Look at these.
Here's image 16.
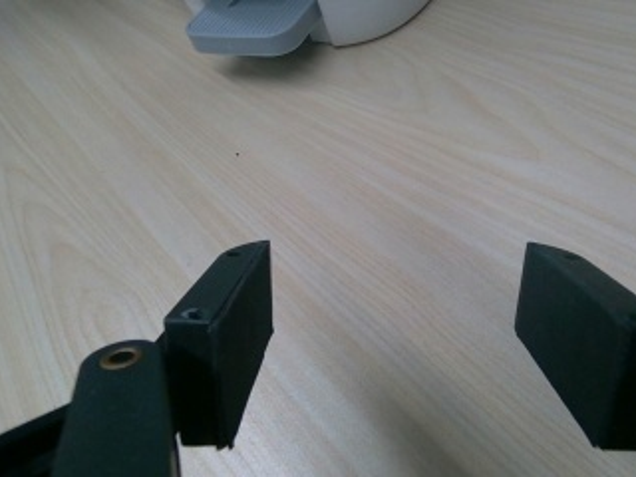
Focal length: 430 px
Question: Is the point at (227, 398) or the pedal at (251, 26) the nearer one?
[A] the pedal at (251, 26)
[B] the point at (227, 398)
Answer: [B] the point at (227, 398)

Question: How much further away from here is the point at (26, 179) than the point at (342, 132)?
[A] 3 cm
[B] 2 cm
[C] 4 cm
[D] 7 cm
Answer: [C] 4 cm

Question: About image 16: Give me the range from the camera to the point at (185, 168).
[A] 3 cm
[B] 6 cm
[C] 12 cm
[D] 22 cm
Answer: [D] 22 cm

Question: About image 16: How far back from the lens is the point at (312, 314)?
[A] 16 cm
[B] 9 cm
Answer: [A] 16 cm

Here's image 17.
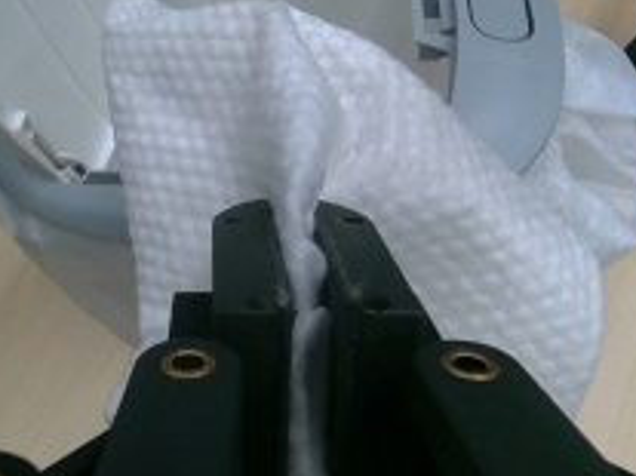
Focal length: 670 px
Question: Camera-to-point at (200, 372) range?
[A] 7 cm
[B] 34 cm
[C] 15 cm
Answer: [A] 7 cm

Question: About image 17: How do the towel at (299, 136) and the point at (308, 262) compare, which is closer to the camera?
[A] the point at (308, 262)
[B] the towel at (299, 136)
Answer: [A] the point at (308, 262)

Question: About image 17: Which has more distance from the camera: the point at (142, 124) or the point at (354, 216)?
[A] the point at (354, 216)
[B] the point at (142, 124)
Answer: [B] the point at (142, 124)

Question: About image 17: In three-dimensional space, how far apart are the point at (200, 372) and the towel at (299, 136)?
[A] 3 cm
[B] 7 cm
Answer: [B] 7 cm

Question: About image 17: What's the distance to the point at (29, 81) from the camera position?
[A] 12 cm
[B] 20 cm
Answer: [B] 20 cm

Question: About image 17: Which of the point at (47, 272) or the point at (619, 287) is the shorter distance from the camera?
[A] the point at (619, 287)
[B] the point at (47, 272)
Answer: [B] the point at (47, 272)

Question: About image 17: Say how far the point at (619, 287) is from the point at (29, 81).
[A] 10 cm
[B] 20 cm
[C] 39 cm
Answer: [C] 39 cm

